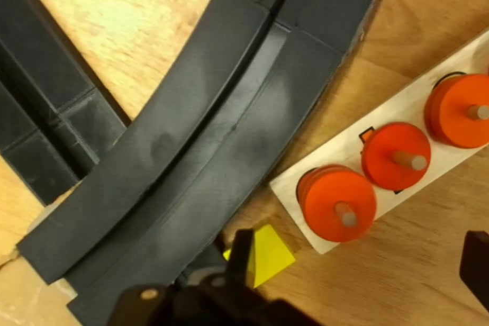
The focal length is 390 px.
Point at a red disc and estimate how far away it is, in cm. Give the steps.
Pixel: (399, 136)
Edges: (373, 132), (419, 179)
Size in pixels = sqrt((419 - 373)**2 + (179 - 132)**2) = 66 px
True size ~ 3.7 cm
Distance from the camera = focal length * true size / size in pixels = 390 * 3.7 / 66 = 21.9 cm
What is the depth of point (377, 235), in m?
0.241
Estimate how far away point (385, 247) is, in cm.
24.3
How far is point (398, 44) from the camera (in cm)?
21.9
